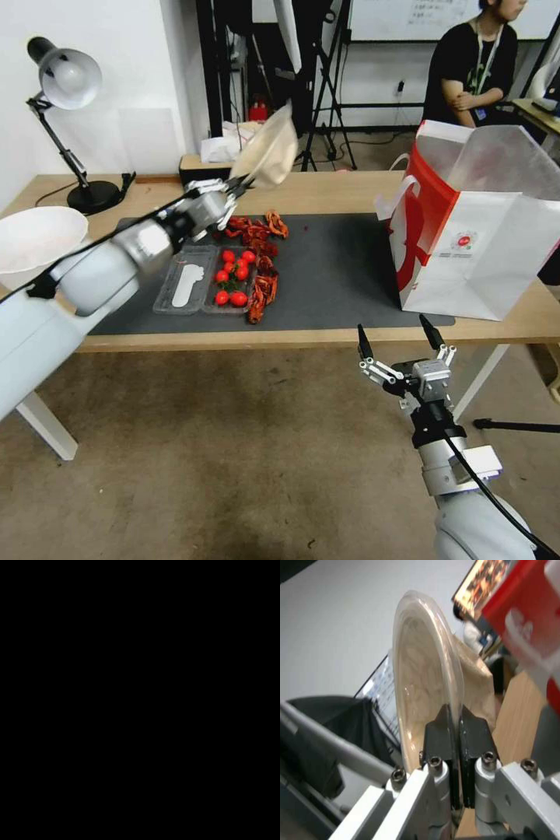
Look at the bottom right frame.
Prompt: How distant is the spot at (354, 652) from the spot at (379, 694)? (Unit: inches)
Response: It comes to 25.8 in.

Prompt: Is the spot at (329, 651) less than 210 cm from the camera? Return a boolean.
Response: False

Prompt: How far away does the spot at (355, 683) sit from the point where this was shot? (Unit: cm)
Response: 279.2 cm.

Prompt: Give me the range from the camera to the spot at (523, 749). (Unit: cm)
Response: The spot at (523, 749) sits about 51.8 cm away.

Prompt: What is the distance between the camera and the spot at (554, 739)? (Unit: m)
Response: It's 0.431 m away.

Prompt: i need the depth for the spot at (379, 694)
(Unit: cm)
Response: Depth: 267.2 cm.

